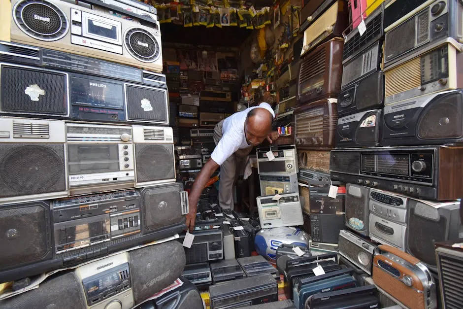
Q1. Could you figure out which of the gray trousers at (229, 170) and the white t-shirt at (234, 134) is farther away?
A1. gray trousers

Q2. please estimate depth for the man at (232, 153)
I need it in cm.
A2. 177.8

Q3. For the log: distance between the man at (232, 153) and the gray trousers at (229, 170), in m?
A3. 0.418

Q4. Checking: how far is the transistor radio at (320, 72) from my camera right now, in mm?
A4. 1485

